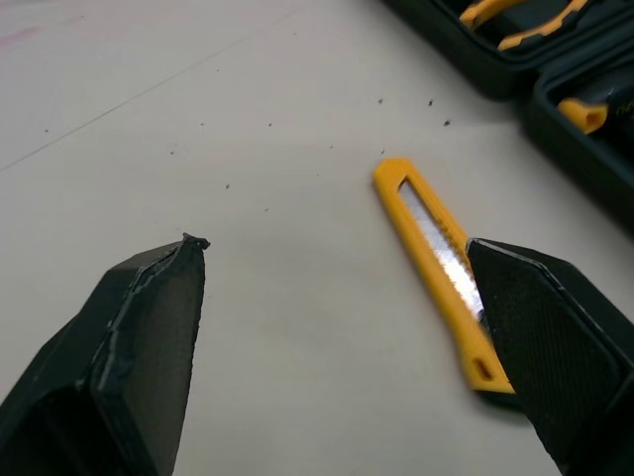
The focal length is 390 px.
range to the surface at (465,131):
22.3 centimeters
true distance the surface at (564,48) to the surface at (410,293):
16.2 centimeters
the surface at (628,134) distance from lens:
18.8 centimeters
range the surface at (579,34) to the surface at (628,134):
6.9 centimeters
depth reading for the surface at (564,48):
21.3 centimeters
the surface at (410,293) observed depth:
18.9 centimeters
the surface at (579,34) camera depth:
21.5 centimeters
